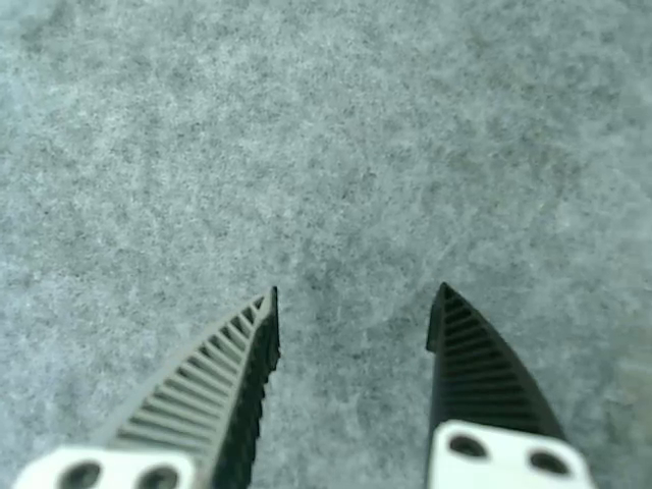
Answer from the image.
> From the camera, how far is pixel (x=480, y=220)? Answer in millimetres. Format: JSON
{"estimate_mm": 148}
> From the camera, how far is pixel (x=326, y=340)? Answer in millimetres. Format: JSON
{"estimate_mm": 147}
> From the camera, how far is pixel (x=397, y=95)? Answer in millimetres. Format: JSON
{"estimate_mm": 151}
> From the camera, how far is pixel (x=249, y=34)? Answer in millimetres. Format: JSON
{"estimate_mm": 153}
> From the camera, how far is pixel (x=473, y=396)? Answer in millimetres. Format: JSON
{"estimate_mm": 90}
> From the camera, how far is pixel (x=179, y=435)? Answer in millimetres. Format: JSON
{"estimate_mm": 82}
